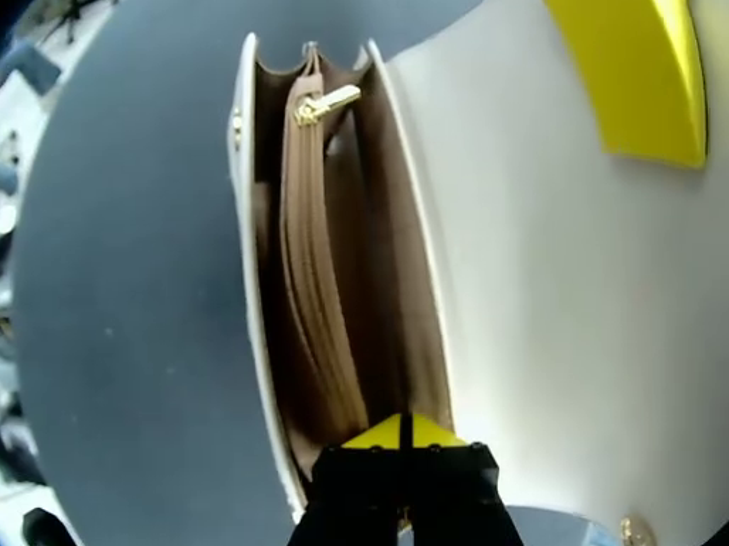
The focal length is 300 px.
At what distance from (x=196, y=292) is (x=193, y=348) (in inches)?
1.35

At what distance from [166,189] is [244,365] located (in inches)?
5.11

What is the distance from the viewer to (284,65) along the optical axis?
0.20m

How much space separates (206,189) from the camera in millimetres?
178

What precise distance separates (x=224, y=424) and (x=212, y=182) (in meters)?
0.16

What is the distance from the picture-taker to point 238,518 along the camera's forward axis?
0.15 m

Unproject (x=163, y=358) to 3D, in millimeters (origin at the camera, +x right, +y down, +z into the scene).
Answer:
(-131, 50, 156)

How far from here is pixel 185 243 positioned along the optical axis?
0.17 metres

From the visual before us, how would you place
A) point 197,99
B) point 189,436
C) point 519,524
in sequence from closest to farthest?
point 189,436 < point 197,99 < point 519,524

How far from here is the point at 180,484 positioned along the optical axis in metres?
0.14

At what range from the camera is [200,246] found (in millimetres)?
173

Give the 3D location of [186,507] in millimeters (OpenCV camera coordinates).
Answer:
(-138, 160, 139)

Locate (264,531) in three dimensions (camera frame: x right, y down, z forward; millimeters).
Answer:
(-83, 186, 153)

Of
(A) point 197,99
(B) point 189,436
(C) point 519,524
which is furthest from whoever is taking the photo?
(C) point 519,524

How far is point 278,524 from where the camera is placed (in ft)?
0.52

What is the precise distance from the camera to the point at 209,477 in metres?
0.15

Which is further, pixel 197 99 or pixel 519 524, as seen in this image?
pixel 519 524

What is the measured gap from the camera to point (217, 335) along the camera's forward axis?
0.17 m

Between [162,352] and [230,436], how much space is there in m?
0.07

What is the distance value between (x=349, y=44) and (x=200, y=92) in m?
0.14

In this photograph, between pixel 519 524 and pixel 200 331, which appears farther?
pixel 519 524

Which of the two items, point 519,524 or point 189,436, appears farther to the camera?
point 519,524

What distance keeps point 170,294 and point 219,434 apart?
9.4 centimetres
